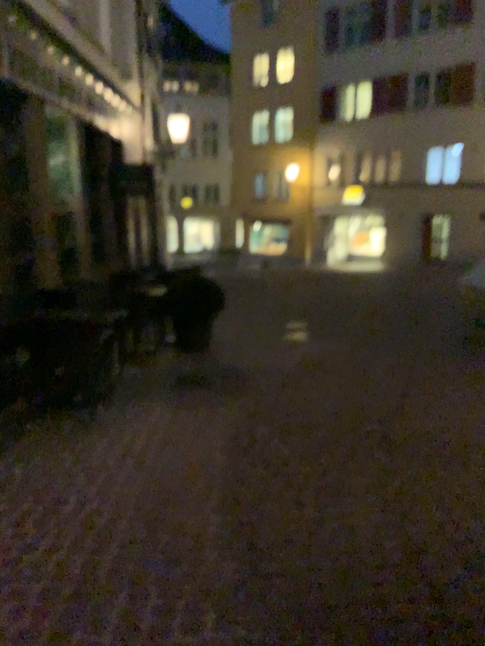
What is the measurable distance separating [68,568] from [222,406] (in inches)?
74.4

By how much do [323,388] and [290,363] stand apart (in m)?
0.62

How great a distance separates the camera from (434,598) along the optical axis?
1.99 m

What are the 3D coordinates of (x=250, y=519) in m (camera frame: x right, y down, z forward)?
(0.04, 0.94, 2.53)

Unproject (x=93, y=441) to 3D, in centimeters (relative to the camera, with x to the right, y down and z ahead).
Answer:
(-99, 84, 366)

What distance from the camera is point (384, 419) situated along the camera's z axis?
3.39 meters

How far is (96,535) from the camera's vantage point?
244 centimetres

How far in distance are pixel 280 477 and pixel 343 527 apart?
592mm

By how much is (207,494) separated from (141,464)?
1.99ft

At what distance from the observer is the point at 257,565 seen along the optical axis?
220 cm

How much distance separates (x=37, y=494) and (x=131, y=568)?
0.87 metres

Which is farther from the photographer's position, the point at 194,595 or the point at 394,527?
the point at 394,527

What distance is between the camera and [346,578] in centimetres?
209

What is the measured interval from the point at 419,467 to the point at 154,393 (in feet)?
7.09

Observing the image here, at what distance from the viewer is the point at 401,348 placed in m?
4.67

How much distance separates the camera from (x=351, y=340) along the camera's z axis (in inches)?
197

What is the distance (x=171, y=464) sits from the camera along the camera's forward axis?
3.26 m

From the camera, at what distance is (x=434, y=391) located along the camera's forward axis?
373cm

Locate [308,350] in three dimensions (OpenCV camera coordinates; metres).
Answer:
(0.59, 0.31, 4.85)
